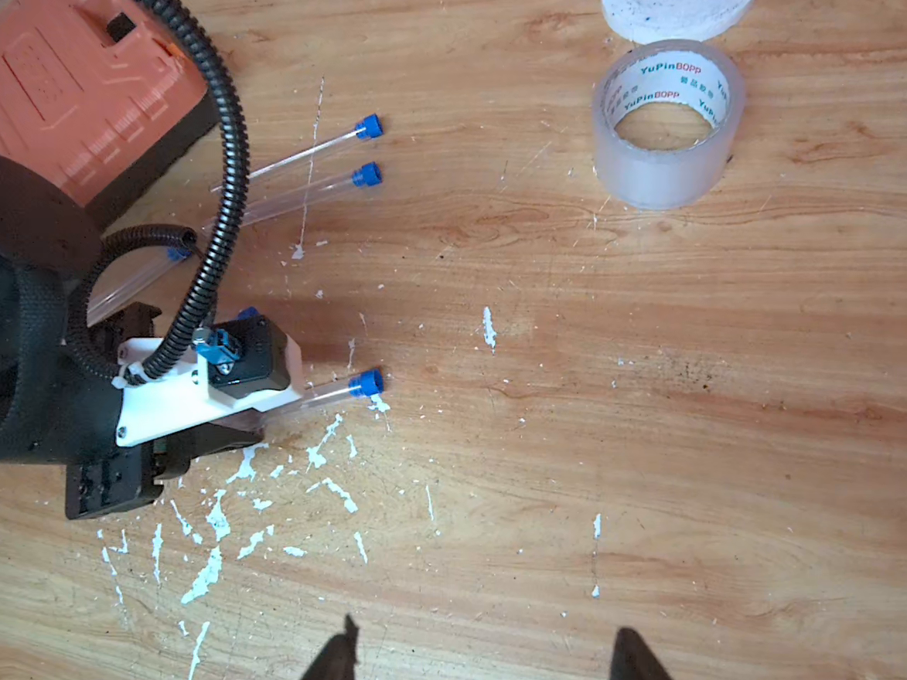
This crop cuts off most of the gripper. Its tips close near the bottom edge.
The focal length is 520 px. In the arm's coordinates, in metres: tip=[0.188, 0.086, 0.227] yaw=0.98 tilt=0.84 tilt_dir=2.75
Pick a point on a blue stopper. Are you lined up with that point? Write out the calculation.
Blue stopper: pixel (364, 383)
Going straight down, the gripper lands at: (570, 602)
Offset right in the picture ≈ -0.133 m
Offset up in the picture ≈ 0.126 m
Picture right, in the arm's axes = (cos(yaw), sin(yaw)) = (cos(0.98), sin(0.98)) = (0.557, 0.830)
Picture up, in the arm's axes = (-sin(yaw), cos(yaw)) = (-0.830, 0.557)
Move = offset right · picture right + offset up · picture up = -0.133 · (0.557, 0.830) + 0.126 · (-0.830, 0.557) = (-0.179, -0.040) m
New position = tip + move = (0.188, 0.086) + (-0.179, -0.040) = (0.009, 0.046) m
Length of the move = √((-0.179)² + (-0.040)²) = 0.183 m
Lined up (within 0.02 m)? 0.183 ≥ 0.02, so no
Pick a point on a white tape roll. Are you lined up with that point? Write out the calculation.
White tape roll: pixel (673, 71)
Going straight down, the gripper lands at: (570, 602)
Offset right in the picture ≈ 0.088 m
Offset up in the picture ≈ 0.319 m
Picture right, in the arm's axes = (cos(yaw), sin(yaw)) = (cos(0.98), sin(0.98)) = (0.557, 0.830)
Picture up, in the arm's axes = (-sin(yaw), cos(yaw)) = (-0.830, 0.557)
Move = offset right · picture right + offset up · picture up = 0.088 · (0.557, 0.830) + 0.319 · (-0.830, 0.557) = (-0.216, 0.251) m
New position = tip + move = (0.188, 0.086) + (-0.216, 0.251) = (-0.028, 0.337) m
Length of the move = √((-0.216)² + 0.251²) = 0.331 m
Lined up (within 0.02 m)? 0.331 ≥ 0.02, so no
